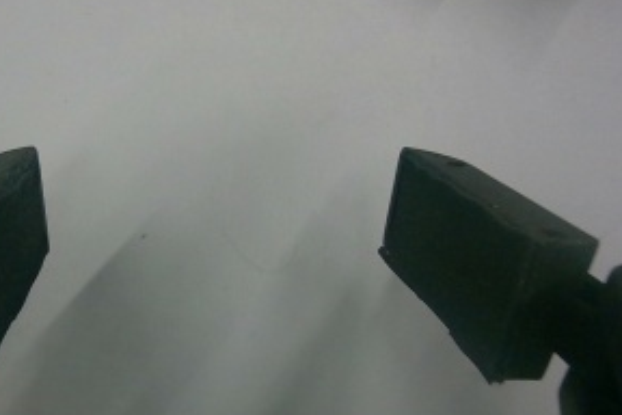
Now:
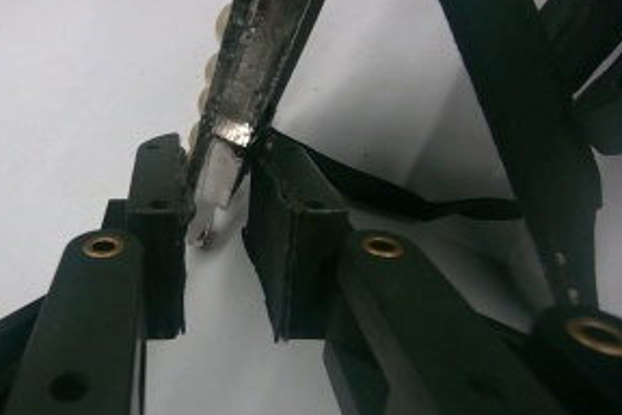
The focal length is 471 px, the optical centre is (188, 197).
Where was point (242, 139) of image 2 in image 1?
moved
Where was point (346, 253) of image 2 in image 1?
on the gripper
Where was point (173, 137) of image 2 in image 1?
on the gripper
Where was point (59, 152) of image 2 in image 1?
out of view
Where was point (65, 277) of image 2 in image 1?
on the gripper
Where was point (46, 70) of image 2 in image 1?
out of view
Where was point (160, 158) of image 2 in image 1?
on the gripper
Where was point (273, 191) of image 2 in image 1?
on the gripper
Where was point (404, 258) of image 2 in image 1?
on the gripper
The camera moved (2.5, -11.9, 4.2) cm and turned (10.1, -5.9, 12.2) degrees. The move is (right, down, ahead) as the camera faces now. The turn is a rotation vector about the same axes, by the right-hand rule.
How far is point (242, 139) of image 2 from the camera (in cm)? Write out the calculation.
Same point in image 1: it moved, so can't triangulate
Depth ≈ 9.7 cm
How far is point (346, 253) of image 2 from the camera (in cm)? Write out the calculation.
Same point in image 1: it moves with the camera, so can't triangulate
Depth ≈ 7.8 cm
